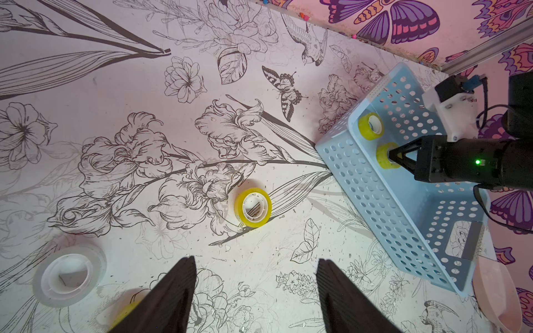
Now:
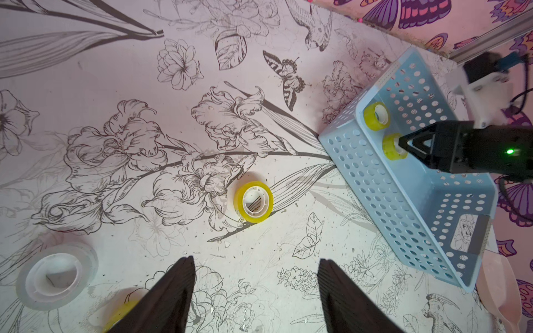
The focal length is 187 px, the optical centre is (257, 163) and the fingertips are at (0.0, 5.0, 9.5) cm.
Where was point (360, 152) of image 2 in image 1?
[354, 160]
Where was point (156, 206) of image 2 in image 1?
[161, 211]
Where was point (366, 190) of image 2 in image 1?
[360, 196]
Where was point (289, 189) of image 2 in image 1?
[287, 195]
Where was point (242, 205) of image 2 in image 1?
[242, 210]
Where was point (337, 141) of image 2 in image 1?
[332, 149]
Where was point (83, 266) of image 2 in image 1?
[93, 267]
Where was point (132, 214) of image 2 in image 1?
[138, 218]
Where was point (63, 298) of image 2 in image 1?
[74, 296]
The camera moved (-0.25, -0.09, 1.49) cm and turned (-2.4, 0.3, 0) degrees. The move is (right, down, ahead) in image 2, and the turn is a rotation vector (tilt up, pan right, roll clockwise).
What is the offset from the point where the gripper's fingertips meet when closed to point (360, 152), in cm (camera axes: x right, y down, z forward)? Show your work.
Match in image 1: (354, 160)
Lens distortion: small
Corrected for the turn = (354, 160) rotated by (2.4, -0.3, 0) degrees = (353, 152)
Disparity in x = 353 - 360 = -7 px, too small to triangulate
Estimated depth ≈ 24.9 cm
Right of the camera = (x - centre x) × depth / focal length = (360 - 257) × 24.9 / 187 = 13.7 cm
Down from the camera = (y - centre y) × depth / focal length = (152 - 163) × 24.9 / 187 = -1.5 cm
Offset = (right, down, depth) - fingertips = (13.7, -1.5, 24.9) - (0.0, 5.0, 9.5) = (13.7, -6.5, 15.4) cm
Between the fingers? no
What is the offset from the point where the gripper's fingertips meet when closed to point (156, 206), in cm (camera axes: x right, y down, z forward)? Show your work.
Match in image 1: (161, 211)
Lens distortion: small
Corrected for the turn = (161, 211) rotated by (2.4, -0.3, 0) degrees = (161, 203)
Disparity in x = 161 - 156 = 5 px, too small to triangulate
Estimated depth ≈ 20.5 cm
Right of the camera ≈ -11.1 cm
Down from the camera ≈ 4.4 cm
Offset = (right, down, depth) - fingertips = (-11.1, 4.4, 20.5) - (0.0, 5.0, 9.5) = (-11.1, -0.6, 11.0) cm
Between the fingers? no
